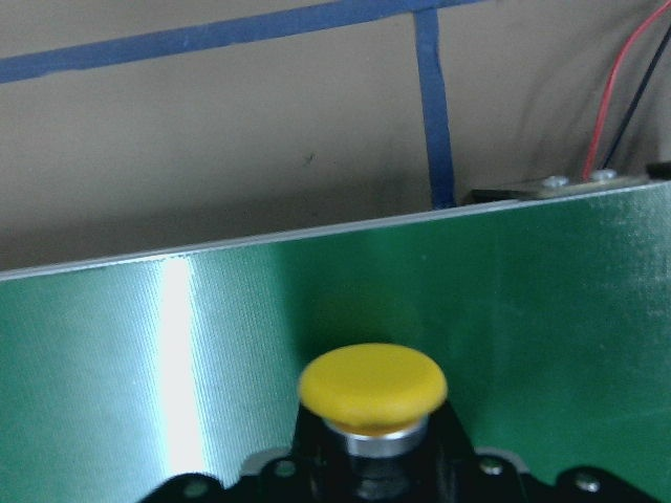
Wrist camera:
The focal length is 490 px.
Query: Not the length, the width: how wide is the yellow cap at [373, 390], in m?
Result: Around 0.027 meters
